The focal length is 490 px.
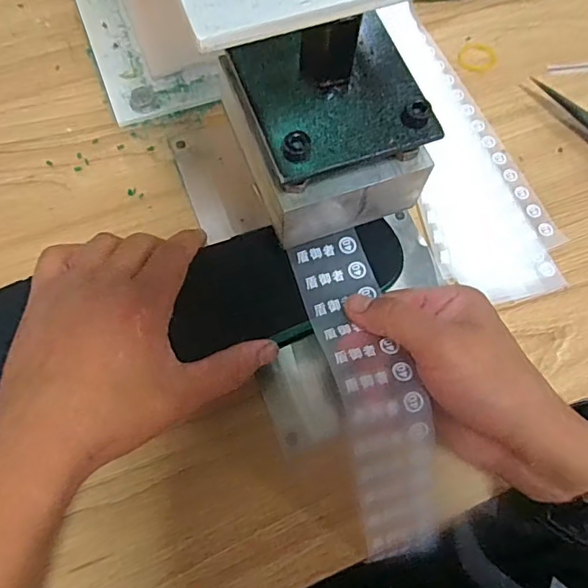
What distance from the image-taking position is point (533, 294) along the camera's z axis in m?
0.331

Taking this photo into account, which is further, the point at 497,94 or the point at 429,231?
the point at 497,94

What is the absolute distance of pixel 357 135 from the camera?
0.717ft

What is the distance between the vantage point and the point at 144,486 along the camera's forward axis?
27.9 centimetres

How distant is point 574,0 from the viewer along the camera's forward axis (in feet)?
1.450

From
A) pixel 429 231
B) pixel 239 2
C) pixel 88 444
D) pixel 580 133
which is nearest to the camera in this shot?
pixel 239 2

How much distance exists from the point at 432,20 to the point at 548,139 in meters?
0.145

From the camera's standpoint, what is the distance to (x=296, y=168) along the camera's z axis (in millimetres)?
209

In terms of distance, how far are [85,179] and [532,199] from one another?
323mm

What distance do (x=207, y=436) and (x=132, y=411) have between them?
81 millimetres

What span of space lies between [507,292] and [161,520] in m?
0.260

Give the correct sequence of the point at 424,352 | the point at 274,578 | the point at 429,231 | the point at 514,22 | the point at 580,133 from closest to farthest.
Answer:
the point at 424,352, the point at 274,578, the point at 429,231, the point at 580,133, the point at 514,22

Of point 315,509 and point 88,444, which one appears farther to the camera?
point 315,509

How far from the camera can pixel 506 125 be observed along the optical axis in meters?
0.390

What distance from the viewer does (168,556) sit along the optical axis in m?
0.266

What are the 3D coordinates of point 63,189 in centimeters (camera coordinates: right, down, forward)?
(-16.3, -7.3, 34.5)

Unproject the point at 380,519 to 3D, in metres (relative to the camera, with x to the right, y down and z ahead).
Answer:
(0.047, 0.123, 0.264)

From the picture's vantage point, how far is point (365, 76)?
0.229m

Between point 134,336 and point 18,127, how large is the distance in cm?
24.1

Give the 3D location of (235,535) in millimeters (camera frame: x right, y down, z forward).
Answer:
(-33, 135, 272)

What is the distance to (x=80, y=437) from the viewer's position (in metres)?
0.207

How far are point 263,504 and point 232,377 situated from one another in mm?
86
